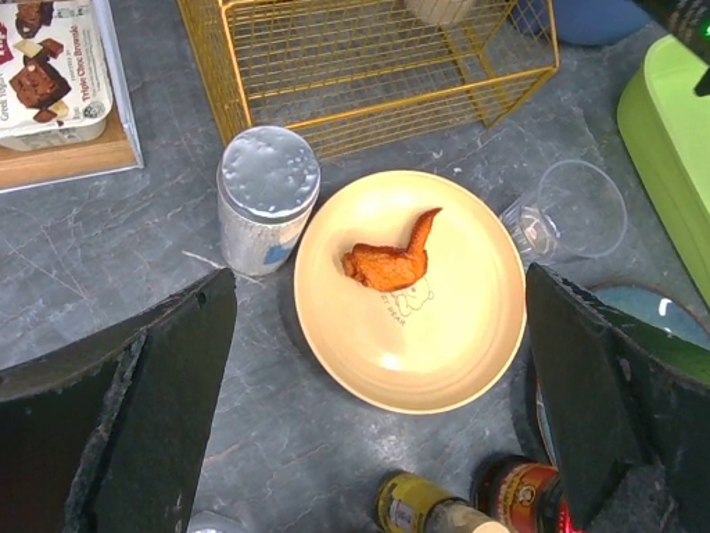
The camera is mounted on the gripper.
If the robot picked up the chicken wing @ (x=380, y=267), would it need to carry it left or right to reach the jar @ (x=269, y=170)?
Answer:
Left.
So in this shot, is the yellow plate @ (x=423, y=349) right or left of the jar @ (x=269, y=170)?
Answer:
Right.
Moving the jar @ (x=269, y=170) toward the yellow plate @ (x=423, y=349): up or down, as seen in the picture?
Answer:
Down.
does moving the yellow plate @ (x=423, y=349) to the jar @ (x=269, y=170) mean bringing it closer to the camera or farther from the camera?
Answer:
Closer.
